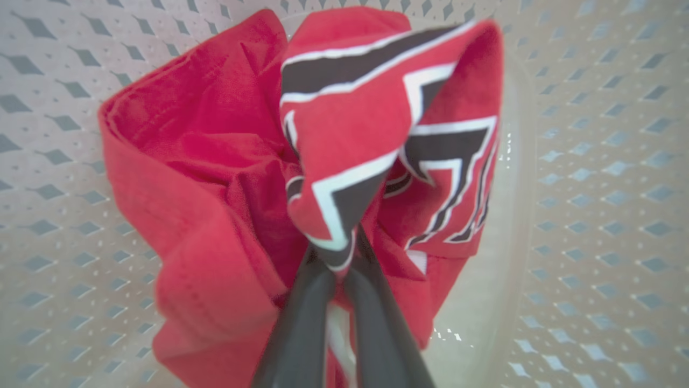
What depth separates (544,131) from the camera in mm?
138

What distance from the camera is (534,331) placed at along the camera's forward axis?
13.3cm

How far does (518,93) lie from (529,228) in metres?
0.077

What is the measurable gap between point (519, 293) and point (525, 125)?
96mm

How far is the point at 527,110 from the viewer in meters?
0.144

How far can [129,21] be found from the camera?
103mm

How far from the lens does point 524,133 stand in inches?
5.94

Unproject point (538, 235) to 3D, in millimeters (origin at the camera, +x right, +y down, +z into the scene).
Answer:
(107, 24, 141)

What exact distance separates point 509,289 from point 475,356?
1.88 inches

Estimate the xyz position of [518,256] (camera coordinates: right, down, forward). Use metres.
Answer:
(0.103, 0.038, 0.152)

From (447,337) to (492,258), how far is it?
0.191 feet

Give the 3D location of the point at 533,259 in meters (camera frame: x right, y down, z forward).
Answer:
(0.105, 0.037, 0.143)

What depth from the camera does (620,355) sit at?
9.2 cm

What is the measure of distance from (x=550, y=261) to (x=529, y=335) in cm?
4.1

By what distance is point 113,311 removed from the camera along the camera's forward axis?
0.386ft

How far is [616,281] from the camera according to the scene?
9.9cm

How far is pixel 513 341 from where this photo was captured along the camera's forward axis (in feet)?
0.471

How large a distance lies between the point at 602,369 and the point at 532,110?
4.90 inches
